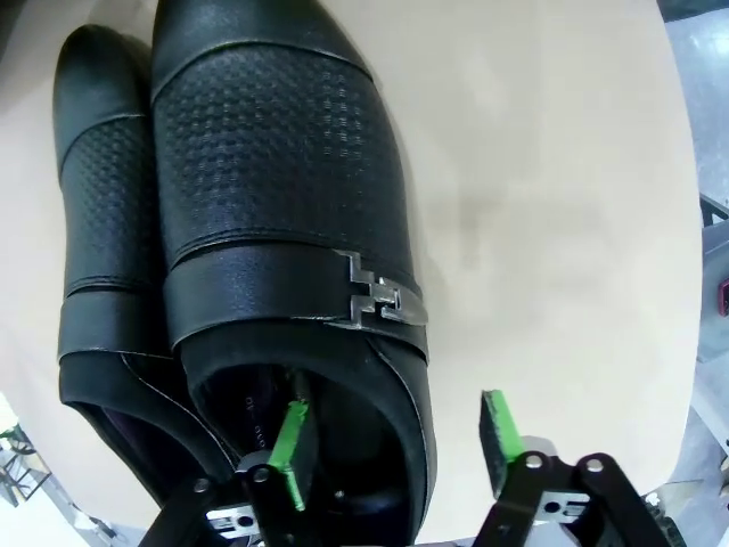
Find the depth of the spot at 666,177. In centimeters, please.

16 centimeters

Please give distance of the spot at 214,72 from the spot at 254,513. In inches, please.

5 inches

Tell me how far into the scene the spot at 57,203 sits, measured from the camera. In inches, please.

8 inches

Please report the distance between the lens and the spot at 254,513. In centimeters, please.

9 centimeters

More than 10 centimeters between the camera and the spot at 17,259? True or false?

True

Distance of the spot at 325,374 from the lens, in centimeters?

11 centimeters

